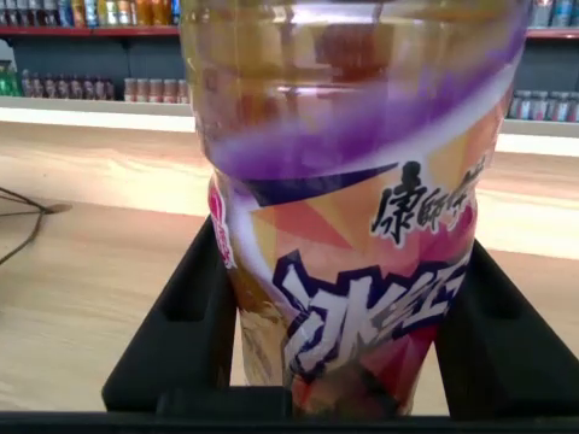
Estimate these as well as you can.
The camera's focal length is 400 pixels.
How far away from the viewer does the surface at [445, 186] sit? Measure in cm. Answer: 6.6 centimeters.
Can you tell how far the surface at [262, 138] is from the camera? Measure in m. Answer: Looks like 0.063 meters.
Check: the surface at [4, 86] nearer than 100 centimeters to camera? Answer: No
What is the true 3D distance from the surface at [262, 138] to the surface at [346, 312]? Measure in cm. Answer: Best guess: 3.7 centimeters.
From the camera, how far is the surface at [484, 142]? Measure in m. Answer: Roughly 0.066 meters from the viewpoint.
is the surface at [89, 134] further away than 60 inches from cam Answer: No
